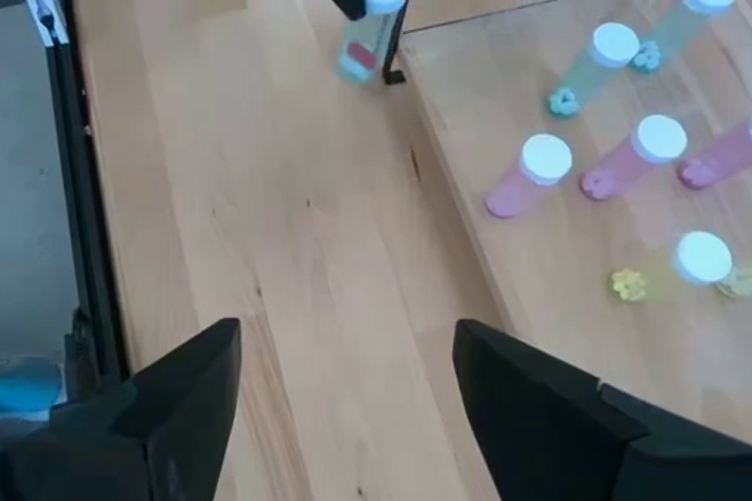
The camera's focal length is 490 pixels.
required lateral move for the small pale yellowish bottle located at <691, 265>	Right
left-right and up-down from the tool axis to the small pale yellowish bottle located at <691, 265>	181 mm right; 27 mm down
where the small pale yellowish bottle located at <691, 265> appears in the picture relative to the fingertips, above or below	Above
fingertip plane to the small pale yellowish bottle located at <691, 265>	129 mm
